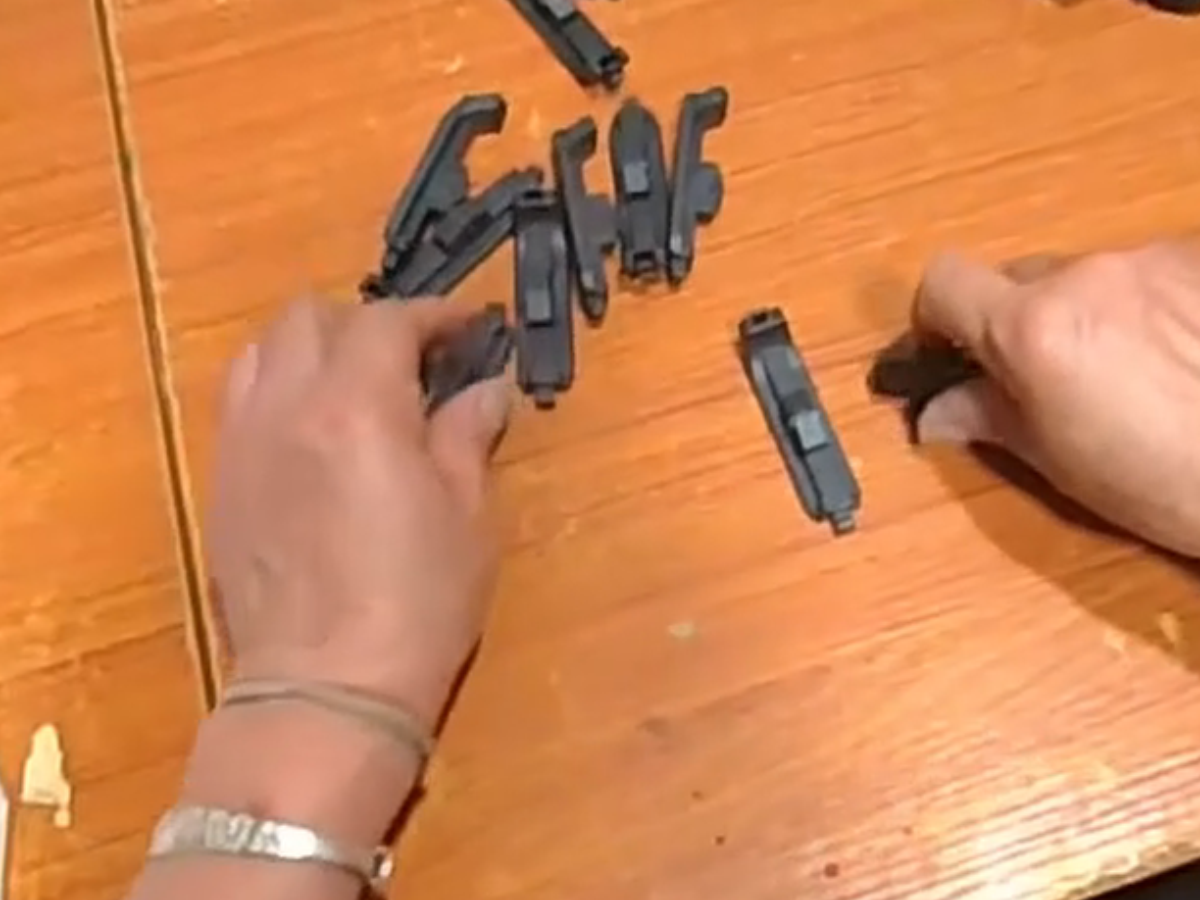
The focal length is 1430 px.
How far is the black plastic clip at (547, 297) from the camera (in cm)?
47.9
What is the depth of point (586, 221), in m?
0.478
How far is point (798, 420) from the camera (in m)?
0.451
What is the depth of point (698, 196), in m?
0.487
